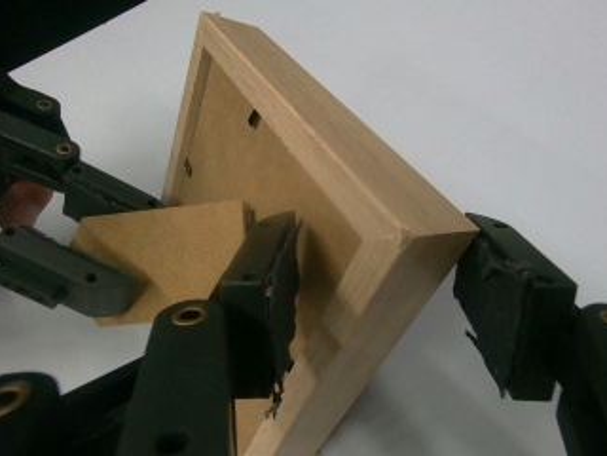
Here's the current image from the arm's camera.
Tell me how far it is between the surface at [294, 390] and the surface at [192, 251]. Report lengths in mm. 69
At what distance from the camera does the surface at [412, 339] appear (mm)? 170
What depth would a depth sensor at the camera report for the surface at [192, 251] (mm)? 145
How far do you reckon the surface at [429, 177] is from the surface at [234, 291] (mm)? 169
Is the surface at [294, 390] nearer to the point the photo was taken from than the surface at [528, 318]? (Y/N) N.
If you measured from the camera, would the surface at [230, 272] or the surface at [429, 177] be closer? surface at [230, 272]
